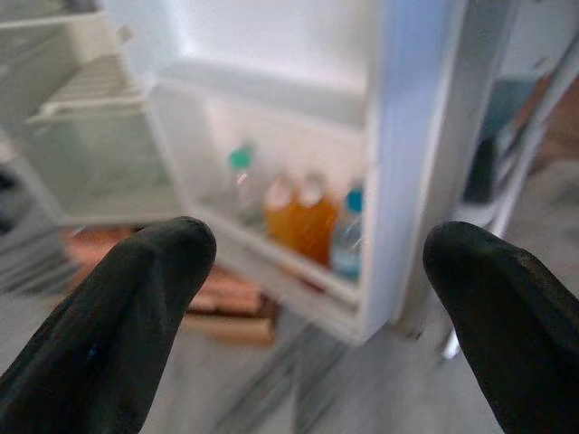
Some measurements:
What is the distance between the camera and the surface at (274, 240)? Answer: In camera coordinates, the surface at (274, 240) has a depth of 0.539 metres.
Determine whether the surface at (272, 111) is positioned farther from the camera than the surface at (498, 69). Answer yes or no. Answer: Yes
how far away is the surface at (252, 373) from the camera in this shot Answer: The picture puts the surface at (252, 373) at a depth of 0.785 metres.
Need depth of the surface at (177, 226) from the camera. Answer: The scene depth at the surface at (177, 226) is 0.088 metres.
How much farther from the viewer is the surface at (528, 69) than the surface at (399, 104)? Answer: Taking the surface at (399, 104) as the reference, the surface at (528, 69) is farther away by 0.145 metres.
